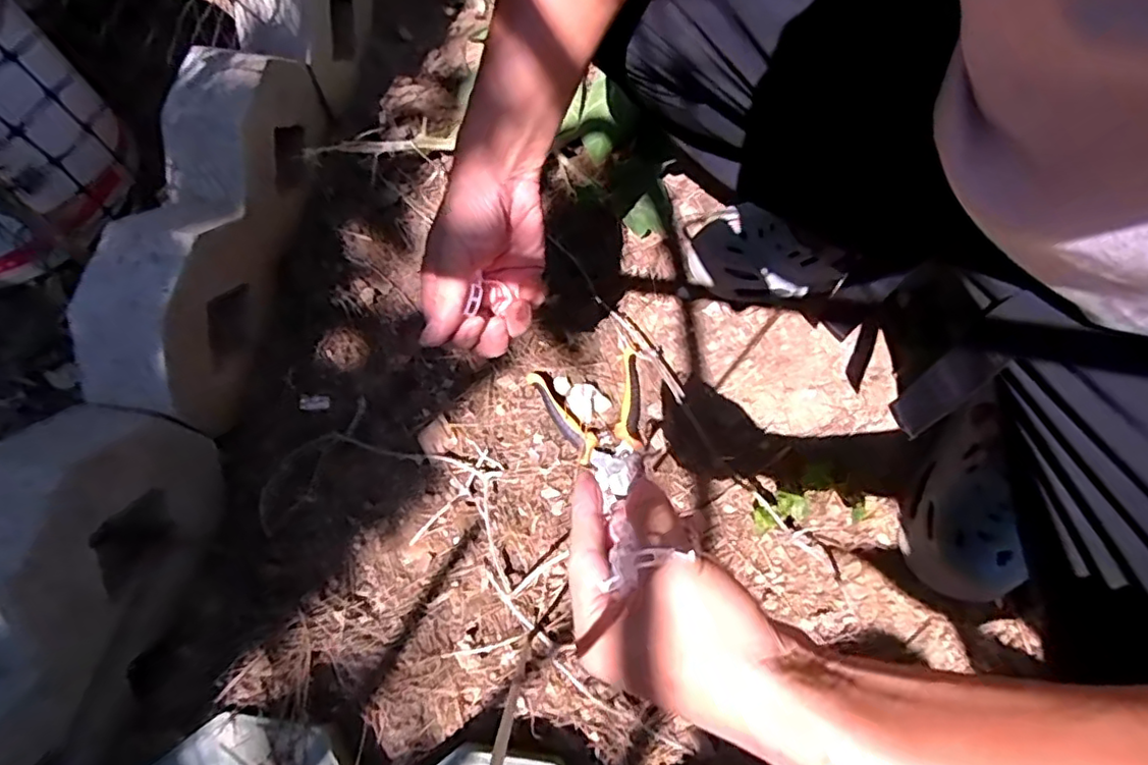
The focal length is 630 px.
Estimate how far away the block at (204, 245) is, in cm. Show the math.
Edges: (250, 52), (138, 409)
True size ≈ 36.9 cm
Size in pixels = √((250 − 138)² + (409 − 52)²) = 374 px
Depth = focal length × true size / size in pixels = 630 × 36.9 / 374 = 62.2 cm
